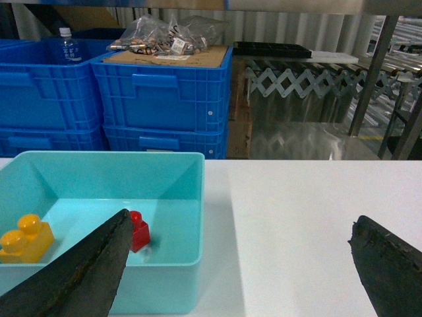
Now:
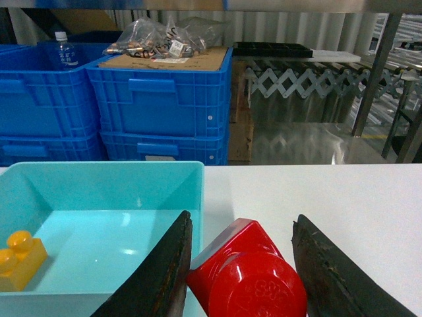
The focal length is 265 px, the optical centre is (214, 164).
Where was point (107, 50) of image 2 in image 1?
[110, 46]
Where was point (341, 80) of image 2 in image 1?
[339, 81]
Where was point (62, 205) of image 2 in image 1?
[67, 193]
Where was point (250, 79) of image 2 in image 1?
[250, 78]
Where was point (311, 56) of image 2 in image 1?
[310, 57]
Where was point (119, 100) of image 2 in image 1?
[122, 94]
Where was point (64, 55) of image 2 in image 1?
[68, 50]
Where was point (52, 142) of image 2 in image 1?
[56, 135]
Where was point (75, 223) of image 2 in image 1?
[80, 210]
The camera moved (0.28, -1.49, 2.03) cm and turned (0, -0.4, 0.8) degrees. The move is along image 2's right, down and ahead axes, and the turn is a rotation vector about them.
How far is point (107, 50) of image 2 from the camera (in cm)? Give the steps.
In image 1: (110, 46)
Lens distortion: small
With the camera's turn undone = (110, 46) rotated by (0, 0.4, -0.8) degrees = (110, 48)
Parallax in x = 110 - 107 = 3 px, too small to triangulate
Estimated depth ~ 75.8 cm
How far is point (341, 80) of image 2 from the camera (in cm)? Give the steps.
In image 1: (339, 81)
Lens distortion: small
With the camera's turn undone = (339, 81) rotated by (0, 0.4, -0.8) degrees = (340, 79)
Parallax in x = 340 - 341 = -1 px, too small to triangulate
Estimated depth ~ 148.1 cm
